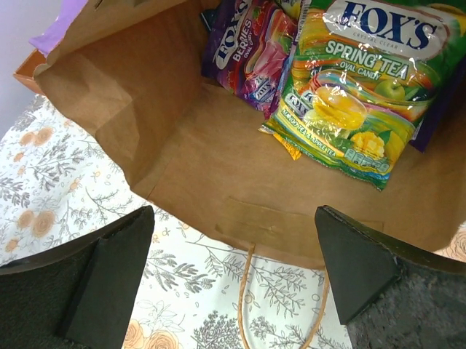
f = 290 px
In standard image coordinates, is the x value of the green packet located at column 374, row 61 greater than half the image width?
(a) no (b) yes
b
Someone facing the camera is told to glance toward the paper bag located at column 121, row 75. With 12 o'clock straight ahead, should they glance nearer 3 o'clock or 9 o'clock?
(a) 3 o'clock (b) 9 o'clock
a
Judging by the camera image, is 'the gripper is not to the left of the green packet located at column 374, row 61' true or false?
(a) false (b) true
a
